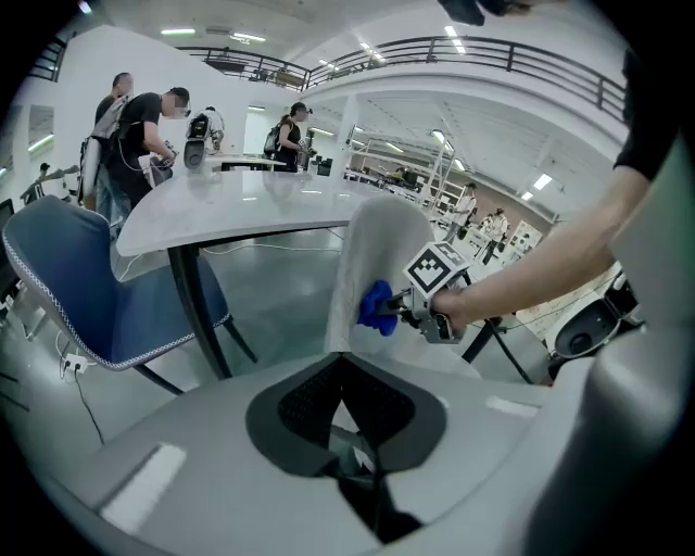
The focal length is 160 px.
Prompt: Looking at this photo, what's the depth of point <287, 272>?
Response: approx. 49.2 inches

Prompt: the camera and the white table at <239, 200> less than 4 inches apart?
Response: no

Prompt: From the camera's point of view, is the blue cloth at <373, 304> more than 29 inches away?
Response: no

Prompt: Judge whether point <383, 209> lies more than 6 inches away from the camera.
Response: yes

